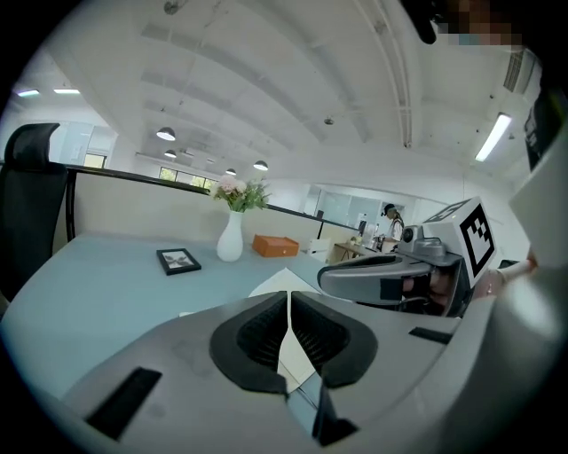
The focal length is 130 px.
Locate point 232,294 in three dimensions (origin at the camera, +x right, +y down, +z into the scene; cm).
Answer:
(-14.8, 18.4, 32.3)

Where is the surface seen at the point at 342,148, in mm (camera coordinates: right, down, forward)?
(1693, -2416, 3612)

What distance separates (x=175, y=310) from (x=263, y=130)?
16.489 feet

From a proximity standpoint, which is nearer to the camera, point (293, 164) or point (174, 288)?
point (174, 288)

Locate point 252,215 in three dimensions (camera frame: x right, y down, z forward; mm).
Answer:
(-207, -65, 785)

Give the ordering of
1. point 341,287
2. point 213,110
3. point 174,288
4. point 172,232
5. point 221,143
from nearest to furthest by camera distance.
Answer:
point 341,287
point 174,288
point 172,232
point 213,110
point 221,143

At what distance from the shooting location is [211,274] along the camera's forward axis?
37.7cm

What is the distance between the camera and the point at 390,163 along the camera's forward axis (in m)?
2.749

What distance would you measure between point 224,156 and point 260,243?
19.908 feet

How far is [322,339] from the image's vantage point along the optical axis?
0.064 meters

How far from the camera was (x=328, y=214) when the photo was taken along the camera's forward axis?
5.303 meters

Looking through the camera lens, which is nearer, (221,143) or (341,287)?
(341,287)

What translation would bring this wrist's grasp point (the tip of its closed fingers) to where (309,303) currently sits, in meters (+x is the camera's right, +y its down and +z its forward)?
(0.007, -0.001, -0.026)

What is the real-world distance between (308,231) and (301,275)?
2.341 ft

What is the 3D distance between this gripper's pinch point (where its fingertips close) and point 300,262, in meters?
0.617

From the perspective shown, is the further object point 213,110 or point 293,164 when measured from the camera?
point 293,164

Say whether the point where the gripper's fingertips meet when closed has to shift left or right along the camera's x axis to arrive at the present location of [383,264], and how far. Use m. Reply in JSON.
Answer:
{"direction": "right", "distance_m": 0.084}

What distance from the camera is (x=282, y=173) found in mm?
5054

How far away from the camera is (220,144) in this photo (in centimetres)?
449.0

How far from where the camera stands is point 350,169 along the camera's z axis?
345.4 centimetres

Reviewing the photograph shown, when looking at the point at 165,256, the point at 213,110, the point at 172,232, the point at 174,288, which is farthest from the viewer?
the point at 213,110

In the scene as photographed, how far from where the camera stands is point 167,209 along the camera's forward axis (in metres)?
0.462

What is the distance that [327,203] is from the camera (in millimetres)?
5379

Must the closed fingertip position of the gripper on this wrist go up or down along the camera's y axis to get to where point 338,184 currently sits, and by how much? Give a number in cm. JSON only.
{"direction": "up", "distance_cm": 128.0}

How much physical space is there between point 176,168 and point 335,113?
6.012 m

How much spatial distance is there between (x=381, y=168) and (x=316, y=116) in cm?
218.0

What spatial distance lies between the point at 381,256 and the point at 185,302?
1.249 feet
